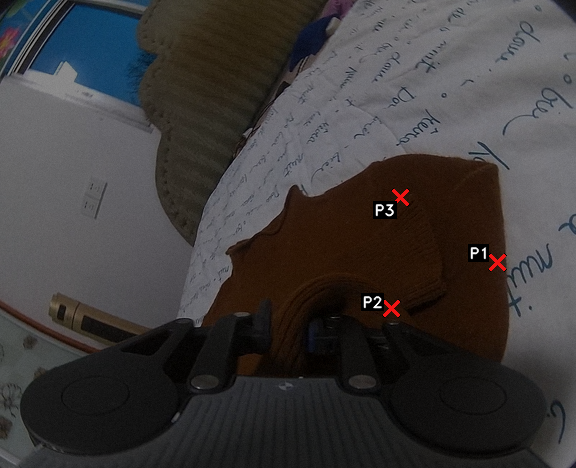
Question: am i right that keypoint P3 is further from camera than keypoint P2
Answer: yes

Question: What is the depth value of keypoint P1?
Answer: approximately 88 millimeters

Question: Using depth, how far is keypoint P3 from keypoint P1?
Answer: approximately 83 millimeters

